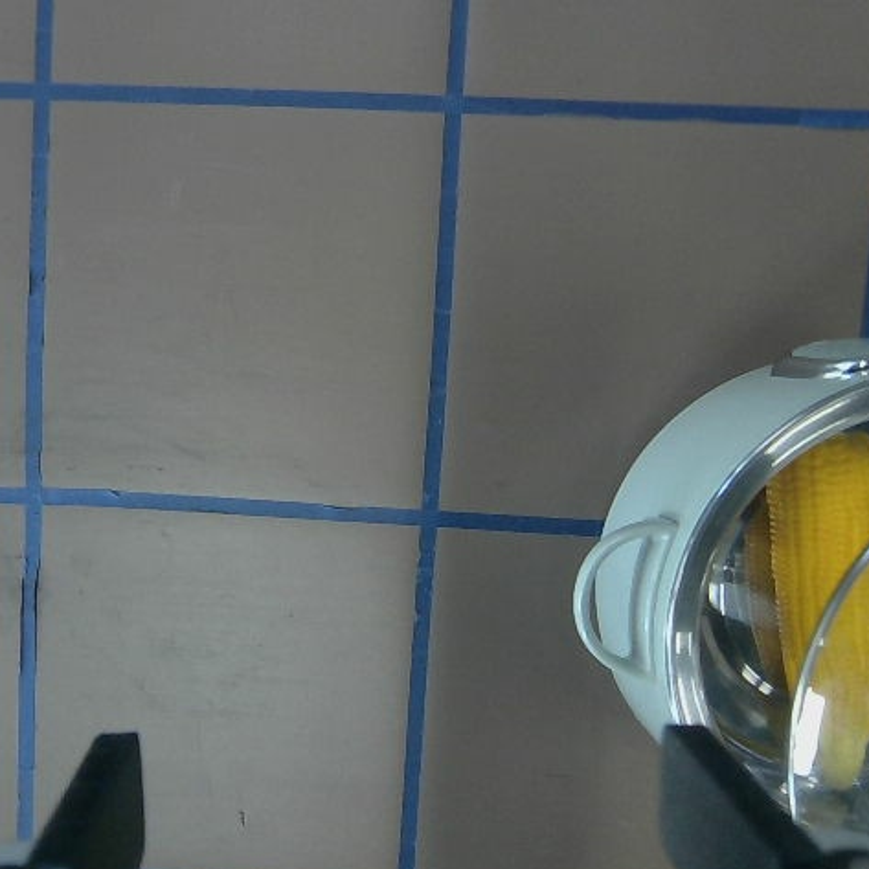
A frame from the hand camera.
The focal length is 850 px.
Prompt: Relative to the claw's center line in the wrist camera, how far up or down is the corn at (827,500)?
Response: up: 0.6 centimetres

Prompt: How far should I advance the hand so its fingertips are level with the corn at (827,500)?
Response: about 23.7 centimetres

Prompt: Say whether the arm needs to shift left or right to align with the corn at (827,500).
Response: right

